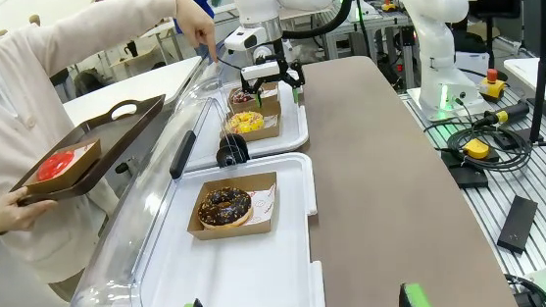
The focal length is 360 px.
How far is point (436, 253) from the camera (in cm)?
45.1
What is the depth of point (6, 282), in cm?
205.1
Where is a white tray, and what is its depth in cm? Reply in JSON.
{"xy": [256, 284], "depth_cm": 48.3}
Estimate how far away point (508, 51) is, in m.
3.04
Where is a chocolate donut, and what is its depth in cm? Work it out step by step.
Pixel: (225, 207)
Endpoints: (199, 208), (251, 206)
Span in pixels = √((251 − 199)² + (208 − 206)²) = 52 px
Real span ≈ 9.1 cm
Depth = focal length × real span / span in pixels = 360 × 9.1 / 52 = 63.0 cm
